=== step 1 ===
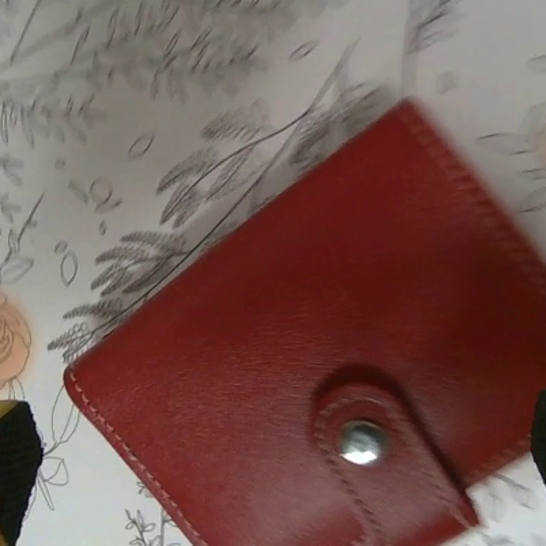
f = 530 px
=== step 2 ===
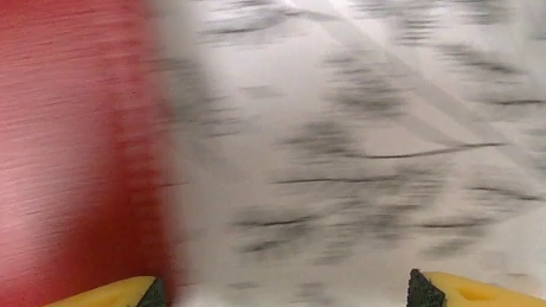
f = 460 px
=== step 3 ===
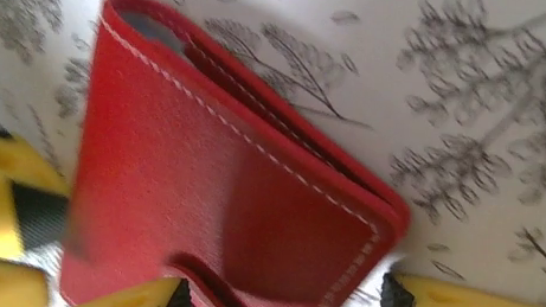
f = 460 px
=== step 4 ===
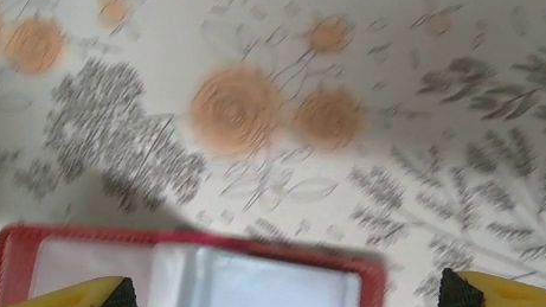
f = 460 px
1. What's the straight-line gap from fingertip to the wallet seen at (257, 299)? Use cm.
Around 10.5 centimeters
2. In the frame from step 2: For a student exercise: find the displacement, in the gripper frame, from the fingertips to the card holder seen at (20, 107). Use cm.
4.9 centimeters left, 3.8 centimeters up, 0.8 centimeters forward
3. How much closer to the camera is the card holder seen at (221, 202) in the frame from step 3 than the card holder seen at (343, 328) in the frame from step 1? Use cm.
2.4 centimeters
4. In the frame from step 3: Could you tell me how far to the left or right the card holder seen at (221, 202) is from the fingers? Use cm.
1.3 centimeters left
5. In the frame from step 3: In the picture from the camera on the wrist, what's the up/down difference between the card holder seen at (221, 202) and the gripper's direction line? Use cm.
1.8 centimeters up
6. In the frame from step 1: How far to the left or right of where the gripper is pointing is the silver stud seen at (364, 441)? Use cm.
1.7 centimeters right
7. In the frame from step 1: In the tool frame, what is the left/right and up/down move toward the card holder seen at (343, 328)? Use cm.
1.3 centimeters right, 0.1 centimeters up
